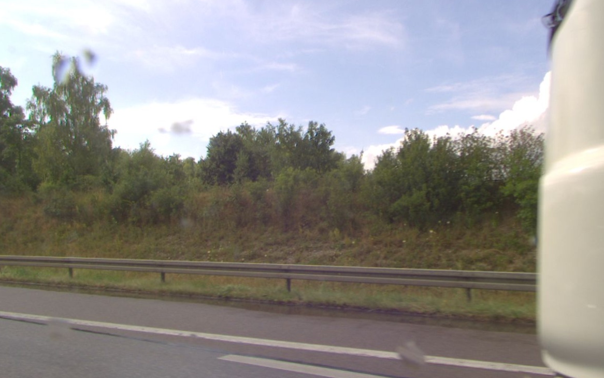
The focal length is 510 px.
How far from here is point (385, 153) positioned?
20.6m

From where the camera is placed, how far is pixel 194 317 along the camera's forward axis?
885 cm

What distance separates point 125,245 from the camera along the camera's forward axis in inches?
912

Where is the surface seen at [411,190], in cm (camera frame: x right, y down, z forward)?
(395, 6, 1844)

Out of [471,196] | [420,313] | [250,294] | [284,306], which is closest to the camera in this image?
[420,313]

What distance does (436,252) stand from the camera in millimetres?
15860

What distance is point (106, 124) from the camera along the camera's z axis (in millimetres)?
59536

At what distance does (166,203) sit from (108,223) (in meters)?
3.79

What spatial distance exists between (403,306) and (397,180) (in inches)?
374

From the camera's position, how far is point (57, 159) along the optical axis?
5688 cm

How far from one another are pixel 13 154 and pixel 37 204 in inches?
542

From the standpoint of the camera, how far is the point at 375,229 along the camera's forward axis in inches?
712

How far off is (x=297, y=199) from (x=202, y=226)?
4854 mm

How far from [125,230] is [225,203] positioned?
5.30 metres

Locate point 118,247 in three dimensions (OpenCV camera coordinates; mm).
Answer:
(-8428, 2595, 23307)

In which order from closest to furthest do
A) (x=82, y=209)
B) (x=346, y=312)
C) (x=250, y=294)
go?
(x=346, y=312), (x=250, y=294), (x=82, y=209)

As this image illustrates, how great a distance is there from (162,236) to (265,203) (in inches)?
200

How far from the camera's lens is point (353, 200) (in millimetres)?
19593

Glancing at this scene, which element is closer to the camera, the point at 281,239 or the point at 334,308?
the point at 334,308

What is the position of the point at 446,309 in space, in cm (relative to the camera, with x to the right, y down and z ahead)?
(256, 204, 883)

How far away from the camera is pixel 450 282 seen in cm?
927

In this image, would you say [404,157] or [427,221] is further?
[404,157]
